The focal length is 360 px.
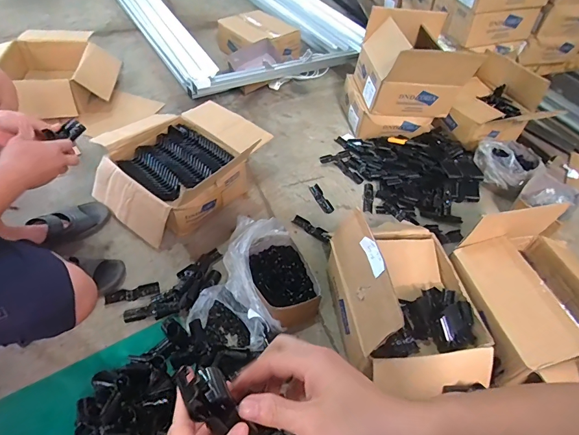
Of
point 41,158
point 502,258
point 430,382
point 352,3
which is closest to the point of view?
point 41,158

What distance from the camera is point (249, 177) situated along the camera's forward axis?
1.262m

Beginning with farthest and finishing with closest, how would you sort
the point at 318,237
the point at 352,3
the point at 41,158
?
the point at 352,3 → the point at 318,237 → the point at 41,158

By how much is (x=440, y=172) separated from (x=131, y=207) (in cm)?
98.8

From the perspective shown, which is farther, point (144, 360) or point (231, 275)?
point (231, 275)

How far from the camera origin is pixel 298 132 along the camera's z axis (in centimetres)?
141.9

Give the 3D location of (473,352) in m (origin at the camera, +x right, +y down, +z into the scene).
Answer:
(0.378, 0.277, 0.749)

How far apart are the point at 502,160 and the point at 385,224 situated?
49.7 cm

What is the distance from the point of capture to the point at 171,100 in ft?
4.816

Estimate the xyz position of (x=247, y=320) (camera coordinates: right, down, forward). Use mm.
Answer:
(-98, 239, 854)

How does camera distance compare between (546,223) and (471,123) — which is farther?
(471,123)

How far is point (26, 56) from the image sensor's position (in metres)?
1.461

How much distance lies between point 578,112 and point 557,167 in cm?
40.6

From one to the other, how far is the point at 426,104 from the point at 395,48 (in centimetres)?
23.9

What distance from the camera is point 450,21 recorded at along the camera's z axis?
1.439 metres

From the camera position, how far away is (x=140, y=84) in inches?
61.94

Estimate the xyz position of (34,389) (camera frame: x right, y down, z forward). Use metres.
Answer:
(-0.525, 0.353, 0.765)

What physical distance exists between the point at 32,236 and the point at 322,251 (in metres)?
0.756

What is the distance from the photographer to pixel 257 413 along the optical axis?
298 millimetres

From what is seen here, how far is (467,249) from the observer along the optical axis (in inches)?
35.35

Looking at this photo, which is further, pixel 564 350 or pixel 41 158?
pixel 564 350

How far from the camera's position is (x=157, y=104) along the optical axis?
4.634ft

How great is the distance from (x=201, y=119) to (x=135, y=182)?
12.78 inches
